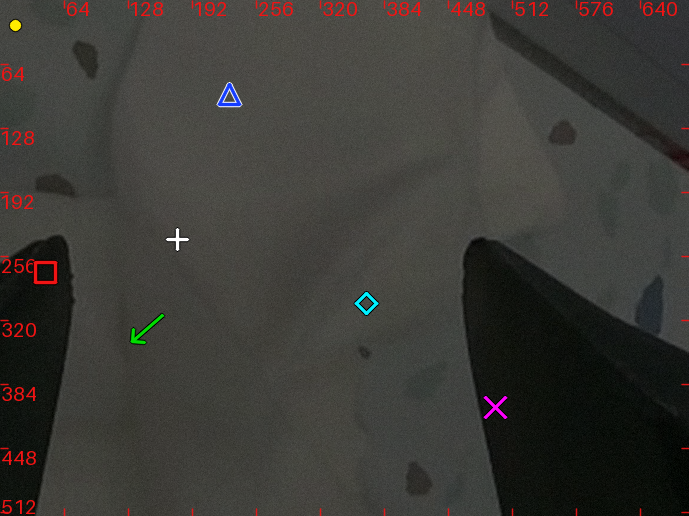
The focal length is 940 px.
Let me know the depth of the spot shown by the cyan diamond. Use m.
0.280
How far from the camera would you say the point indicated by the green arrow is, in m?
0.248
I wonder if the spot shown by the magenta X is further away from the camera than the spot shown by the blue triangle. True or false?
False
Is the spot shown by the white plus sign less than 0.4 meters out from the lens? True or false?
True
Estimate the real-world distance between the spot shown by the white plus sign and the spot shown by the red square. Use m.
0.121
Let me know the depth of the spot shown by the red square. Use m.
0.131
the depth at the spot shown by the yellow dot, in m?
0.228
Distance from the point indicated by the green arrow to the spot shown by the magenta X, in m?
0.138
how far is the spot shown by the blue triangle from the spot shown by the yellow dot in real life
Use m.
0.060
